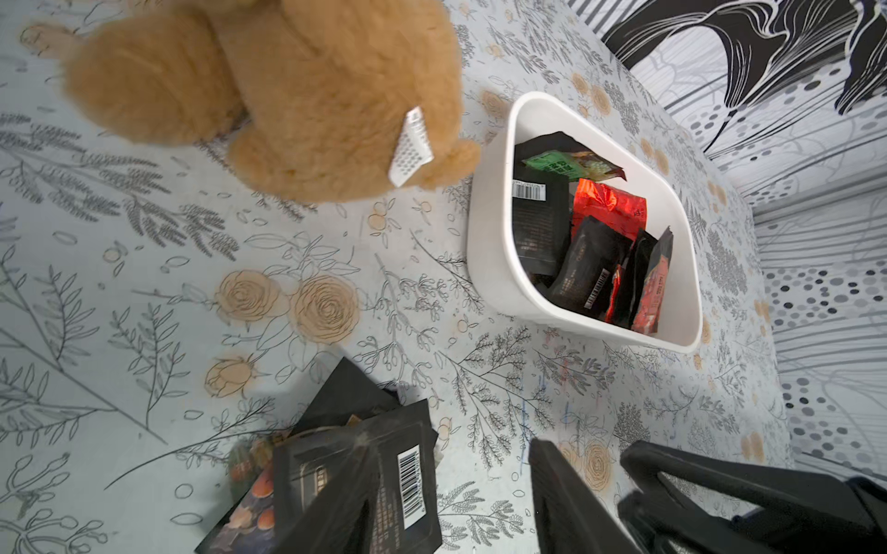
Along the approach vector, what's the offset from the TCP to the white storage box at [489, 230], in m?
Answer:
about 0.136 meters
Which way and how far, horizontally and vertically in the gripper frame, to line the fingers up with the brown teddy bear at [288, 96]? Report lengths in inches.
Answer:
left 2.5 inches and up 3.7 inches
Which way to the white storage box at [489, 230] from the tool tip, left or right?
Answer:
right
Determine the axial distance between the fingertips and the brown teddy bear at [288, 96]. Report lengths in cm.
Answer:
about 8.0 centimeters
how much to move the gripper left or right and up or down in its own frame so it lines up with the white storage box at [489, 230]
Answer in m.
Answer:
right 0.028 meters and up 0.021 meters
